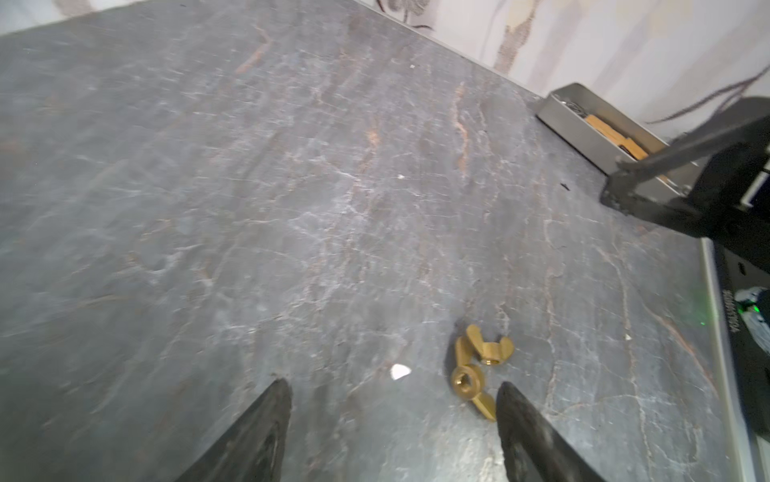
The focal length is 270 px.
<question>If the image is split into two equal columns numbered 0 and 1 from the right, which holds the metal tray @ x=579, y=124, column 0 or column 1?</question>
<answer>Column 0</answer>
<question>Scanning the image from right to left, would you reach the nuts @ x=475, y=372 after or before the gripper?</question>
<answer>Before</answer>
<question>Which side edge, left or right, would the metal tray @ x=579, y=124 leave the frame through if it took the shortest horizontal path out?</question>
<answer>Right</answer>
